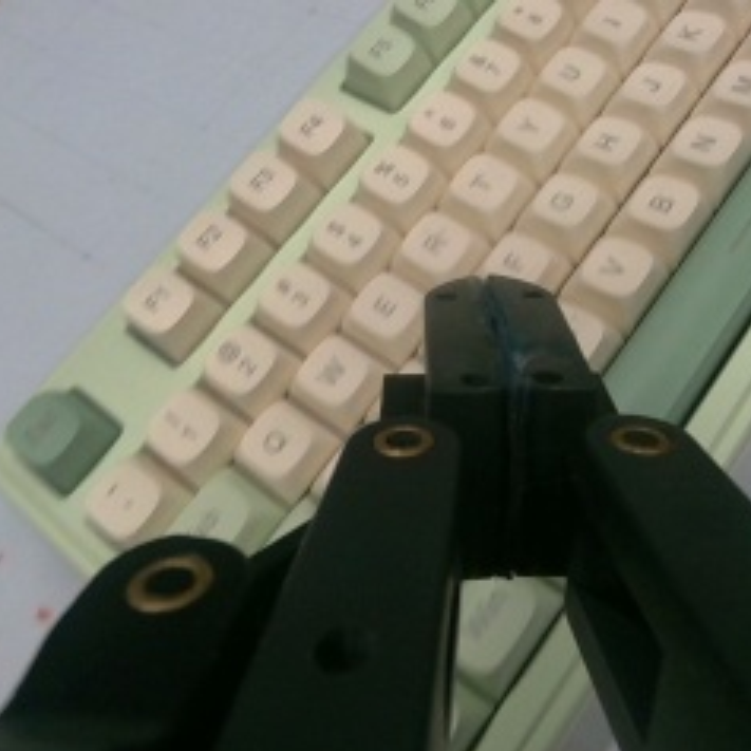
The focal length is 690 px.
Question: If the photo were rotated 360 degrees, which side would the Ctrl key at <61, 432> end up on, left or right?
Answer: Left.

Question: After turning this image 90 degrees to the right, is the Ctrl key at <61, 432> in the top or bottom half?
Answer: Top.

